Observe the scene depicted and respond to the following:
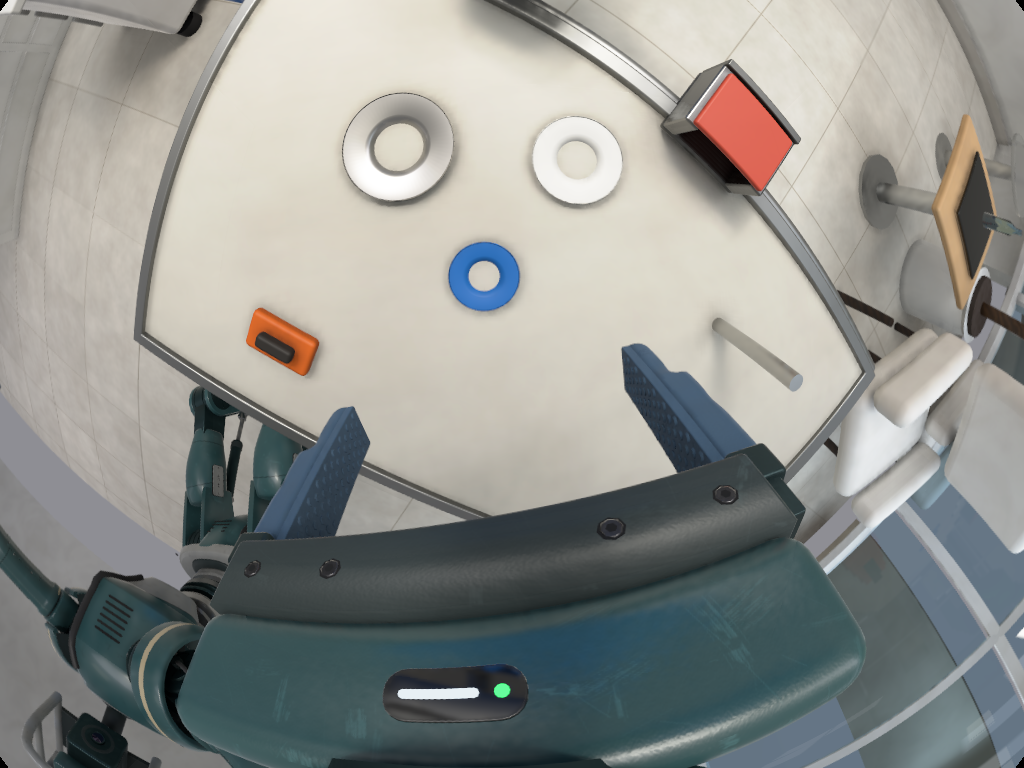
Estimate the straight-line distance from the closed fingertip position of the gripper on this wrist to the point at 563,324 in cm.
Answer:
27.0

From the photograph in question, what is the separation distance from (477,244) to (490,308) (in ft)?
0.222

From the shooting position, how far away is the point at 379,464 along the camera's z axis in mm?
481

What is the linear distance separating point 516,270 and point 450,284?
2.66 inches

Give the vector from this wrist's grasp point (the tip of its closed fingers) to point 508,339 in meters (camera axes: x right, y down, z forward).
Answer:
(0.006, -0.053, 0.257)

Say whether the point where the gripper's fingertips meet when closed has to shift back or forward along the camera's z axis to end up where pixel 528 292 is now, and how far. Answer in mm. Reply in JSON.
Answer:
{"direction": "forward", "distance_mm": 233}

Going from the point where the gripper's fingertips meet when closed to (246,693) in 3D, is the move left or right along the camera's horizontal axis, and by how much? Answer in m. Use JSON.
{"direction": "left", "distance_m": 0.031}

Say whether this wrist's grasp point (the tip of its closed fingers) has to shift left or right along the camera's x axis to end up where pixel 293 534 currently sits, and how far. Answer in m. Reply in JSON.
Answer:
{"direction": "left", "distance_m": 0.052}

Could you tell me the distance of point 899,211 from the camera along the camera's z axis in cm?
103.3

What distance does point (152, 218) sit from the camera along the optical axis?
28.6 centimetres

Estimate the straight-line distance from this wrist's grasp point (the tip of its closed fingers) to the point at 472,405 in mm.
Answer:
296

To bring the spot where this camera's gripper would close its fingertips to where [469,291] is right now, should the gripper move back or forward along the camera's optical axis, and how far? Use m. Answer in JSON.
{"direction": "forward", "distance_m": 0.225}

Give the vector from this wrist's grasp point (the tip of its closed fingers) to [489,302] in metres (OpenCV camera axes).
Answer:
(-0.013, -0.089, 0.231)

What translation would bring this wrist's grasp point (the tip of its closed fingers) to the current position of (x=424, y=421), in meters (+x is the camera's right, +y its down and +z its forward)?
(-0.096, 0.040, 0.300)

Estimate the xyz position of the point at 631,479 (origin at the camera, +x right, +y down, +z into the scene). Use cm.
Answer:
(17.3, 13.8, 52.2)

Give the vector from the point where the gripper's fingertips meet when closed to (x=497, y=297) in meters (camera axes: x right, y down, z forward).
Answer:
(-0.005, -0.094, 0.229)

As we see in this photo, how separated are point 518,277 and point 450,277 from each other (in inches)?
2.68

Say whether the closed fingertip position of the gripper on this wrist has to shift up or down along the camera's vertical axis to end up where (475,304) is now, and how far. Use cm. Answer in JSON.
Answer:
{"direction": "up", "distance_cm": 8.7}

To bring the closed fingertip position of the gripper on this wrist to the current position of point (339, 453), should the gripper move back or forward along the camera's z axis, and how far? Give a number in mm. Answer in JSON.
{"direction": "back", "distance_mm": 24}

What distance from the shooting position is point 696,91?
25.5cm
